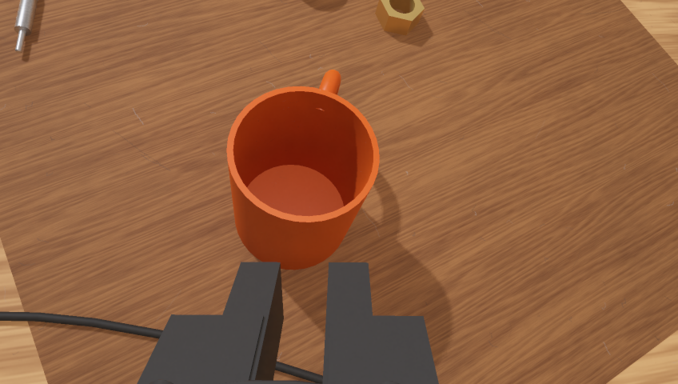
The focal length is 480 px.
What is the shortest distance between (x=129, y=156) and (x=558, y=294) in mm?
300

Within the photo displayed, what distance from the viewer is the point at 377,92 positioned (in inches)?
14.34

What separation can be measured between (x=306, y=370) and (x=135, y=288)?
0.111 metres

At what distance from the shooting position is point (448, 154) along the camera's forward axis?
0.352 metres

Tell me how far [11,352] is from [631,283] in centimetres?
38.9

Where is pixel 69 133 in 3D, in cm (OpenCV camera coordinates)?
(-17.6, -3.8, 31.3)

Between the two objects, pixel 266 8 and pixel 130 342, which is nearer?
pixel 130 342

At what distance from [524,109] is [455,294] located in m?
0.166

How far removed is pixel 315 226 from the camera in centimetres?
22.6

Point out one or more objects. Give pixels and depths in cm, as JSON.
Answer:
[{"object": "mug", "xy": [300, 172], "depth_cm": 32.3}, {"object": "nut", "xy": [397, 19], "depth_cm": 37.6}, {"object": "plug", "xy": [24, 22], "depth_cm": 32.9}]

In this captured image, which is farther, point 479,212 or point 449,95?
point 449,95

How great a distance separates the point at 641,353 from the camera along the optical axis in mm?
315

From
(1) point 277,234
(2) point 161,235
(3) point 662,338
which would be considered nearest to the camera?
(1) point 277,234

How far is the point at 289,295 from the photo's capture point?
0.294m

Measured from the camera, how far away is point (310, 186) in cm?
32.0

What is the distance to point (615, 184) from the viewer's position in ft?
1.199

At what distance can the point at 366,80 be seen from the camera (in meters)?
0.367

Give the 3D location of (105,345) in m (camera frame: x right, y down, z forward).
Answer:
(-0.131, 0.086, 0.267)
